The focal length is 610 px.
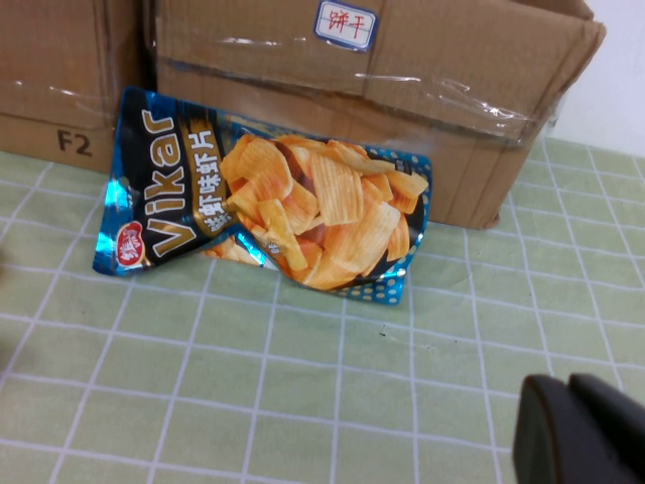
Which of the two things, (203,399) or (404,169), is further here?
(404,169)

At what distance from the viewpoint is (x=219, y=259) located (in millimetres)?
441

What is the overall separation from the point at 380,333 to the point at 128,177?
20.5cm

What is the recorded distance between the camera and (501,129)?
42.6 centimetres

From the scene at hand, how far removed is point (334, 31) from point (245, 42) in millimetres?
62

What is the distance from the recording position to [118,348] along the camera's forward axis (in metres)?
0.378

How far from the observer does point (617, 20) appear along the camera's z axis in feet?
1.811

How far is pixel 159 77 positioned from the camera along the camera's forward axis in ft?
1.465

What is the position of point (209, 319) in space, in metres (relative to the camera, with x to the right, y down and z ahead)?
(-0.074, 0.042, 0.403)

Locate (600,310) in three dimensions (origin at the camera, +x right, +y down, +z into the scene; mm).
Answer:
(212, 42, 468)

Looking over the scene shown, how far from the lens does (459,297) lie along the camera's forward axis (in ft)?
1.484

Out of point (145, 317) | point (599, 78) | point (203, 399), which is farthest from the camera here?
point (599, 78)

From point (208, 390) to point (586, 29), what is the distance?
31.1 centimetres

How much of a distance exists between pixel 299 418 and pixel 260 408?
0.079 ft

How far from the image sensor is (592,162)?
613 mm

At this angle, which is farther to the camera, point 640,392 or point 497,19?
point 640,392

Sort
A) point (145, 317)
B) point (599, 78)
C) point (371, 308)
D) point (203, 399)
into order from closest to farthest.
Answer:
point (203, 399) < point (145, 317) < point (371, 308) < point (599, 78)

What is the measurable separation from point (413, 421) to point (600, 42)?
254 millimetres

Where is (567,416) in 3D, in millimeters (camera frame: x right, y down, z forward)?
(39, 25, 96)

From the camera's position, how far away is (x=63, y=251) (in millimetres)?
425

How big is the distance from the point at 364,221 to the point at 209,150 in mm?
118

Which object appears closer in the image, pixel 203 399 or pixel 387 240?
pixel 203 399

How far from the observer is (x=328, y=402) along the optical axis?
37.3 cm
